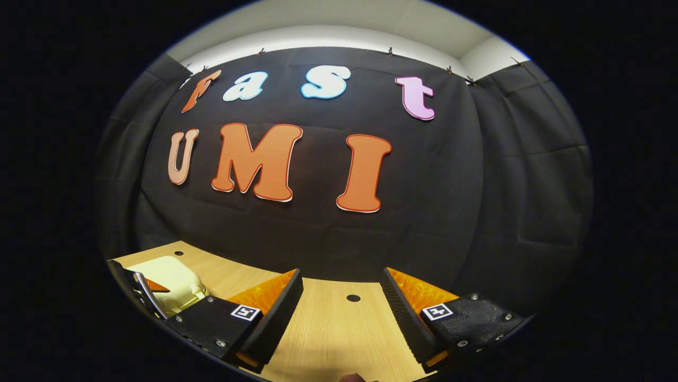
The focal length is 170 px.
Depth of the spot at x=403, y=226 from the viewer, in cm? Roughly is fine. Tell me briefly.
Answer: Around 62 cm.
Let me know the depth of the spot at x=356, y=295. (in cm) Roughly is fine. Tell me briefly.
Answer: About 58 cm from the camera.
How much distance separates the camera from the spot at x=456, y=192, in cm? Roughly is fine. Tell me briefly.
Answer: About 60 cm from the camera.
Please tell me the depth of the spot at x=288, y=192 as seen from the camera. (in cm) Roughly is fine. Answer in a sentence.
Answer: I'd estimate 58 cm.
